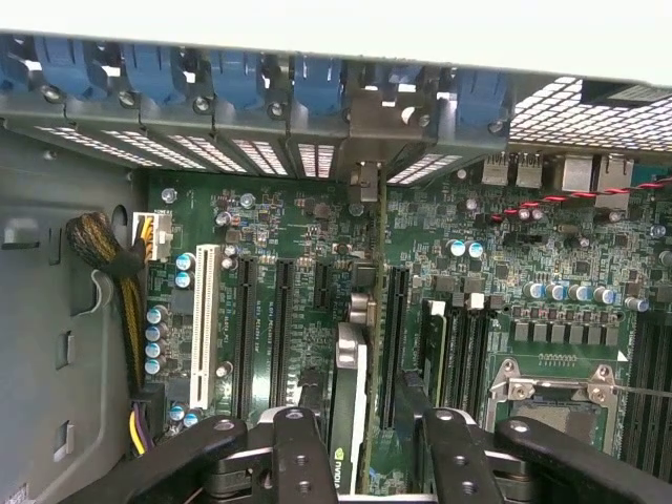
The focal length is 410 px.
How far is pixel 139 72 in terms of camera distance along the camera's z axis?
99 millimetres

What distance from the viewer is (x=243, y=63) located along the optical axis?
0.322 ft

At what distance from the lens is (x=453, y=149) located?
0.123 meters

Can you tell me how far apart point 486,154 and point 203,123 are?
0.084 metres

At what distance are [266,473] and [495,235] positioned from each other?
0.183 metres

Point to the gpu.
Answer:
[351, 405]

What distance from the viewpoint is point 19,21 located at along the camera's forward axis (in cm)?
7.1

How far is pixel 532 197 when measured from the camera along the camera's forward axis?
0.227m

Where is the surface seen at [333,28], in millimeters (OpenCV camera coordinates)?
(0, -41, 73)

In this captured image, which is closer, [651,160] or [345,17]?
[345,17]

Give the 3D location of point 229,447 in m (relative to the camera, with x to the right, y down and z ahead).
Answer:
(-0.023, 0.042, 0.091)

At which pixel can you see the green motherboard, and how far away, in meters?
(294,222), 0.226 meters

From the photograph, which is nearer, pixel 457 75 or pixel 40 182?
pixel 457 75

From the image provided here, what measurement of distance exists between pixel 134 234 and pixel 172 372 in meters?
0.081

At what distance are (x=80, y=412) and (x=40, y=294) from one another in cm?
6.4

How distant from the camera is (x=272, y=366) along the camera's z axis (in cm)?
23.0

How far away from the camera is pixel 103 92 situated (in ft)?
0.354

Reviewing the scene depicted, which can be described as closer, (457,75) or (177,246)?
(457,75)

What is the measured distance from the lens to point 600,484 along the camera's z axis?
3.07 inches
